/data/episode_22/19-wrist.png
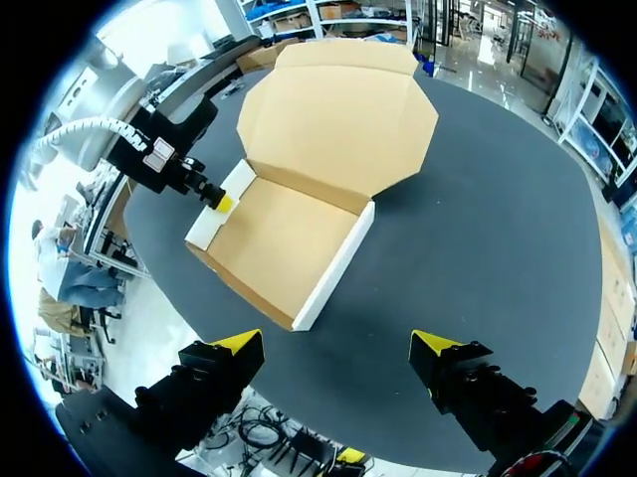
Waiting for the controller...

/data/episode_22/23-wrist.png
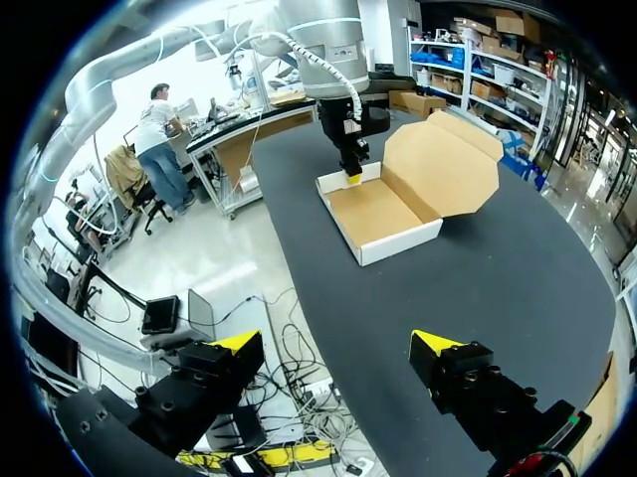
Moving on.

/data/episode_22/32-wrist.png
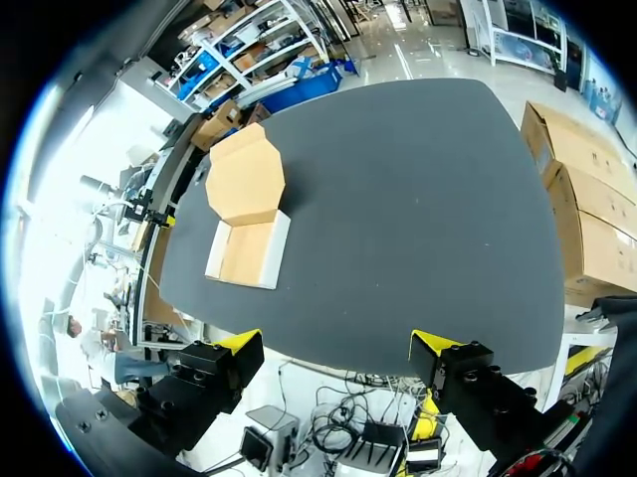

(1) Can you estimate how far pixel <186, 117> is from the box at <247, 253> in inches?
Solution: 142.0 in
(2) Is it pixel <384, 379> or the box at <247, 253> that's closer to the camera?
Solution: the box at <247, 253>
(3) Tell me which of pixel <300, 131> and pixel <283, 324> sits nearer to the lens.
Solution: pixel <283, 324>
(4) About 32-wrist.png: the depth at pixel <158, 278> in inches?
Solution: 45.4 in
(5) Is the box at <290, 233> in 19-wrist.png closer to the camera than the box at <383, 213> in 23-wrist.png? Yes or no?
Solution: yes
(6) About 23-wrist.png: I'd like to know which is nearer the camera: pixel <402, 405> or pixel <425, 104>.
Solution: pixel <402, 405>
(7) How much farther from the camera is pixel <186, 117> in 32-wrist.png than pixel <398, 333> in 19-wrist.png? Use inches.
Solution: 79.1 in
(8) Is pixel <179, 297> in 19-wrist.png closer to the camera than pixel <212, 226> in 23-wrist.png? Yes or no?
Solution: yes
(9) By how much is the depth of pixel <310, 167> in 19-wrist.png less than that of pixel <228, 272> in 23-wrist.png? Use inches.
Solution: 41.4 in
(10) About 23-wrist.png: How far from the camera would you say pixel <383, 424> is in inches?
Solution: 6.8 in
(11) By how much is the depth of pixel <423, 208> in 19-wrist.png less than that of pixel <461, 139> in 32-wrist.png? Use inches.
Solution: 2.9 in
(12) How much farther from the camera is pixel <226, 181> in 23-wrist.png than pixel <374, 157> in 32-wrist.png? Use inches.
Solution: 57.6 in
